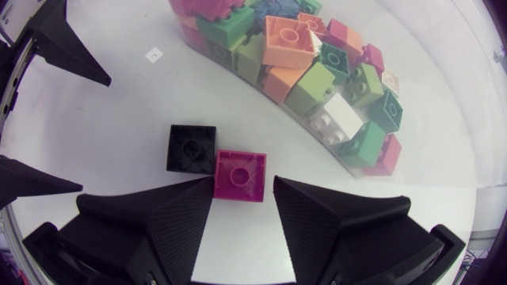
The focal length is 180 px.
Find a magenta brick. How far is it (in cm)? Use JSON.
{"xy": [240, 170], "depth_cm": 11.6}
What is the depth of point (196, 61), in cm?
15.7
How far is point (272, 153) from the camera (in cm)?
14.0
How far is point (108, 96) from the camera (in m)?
0.14
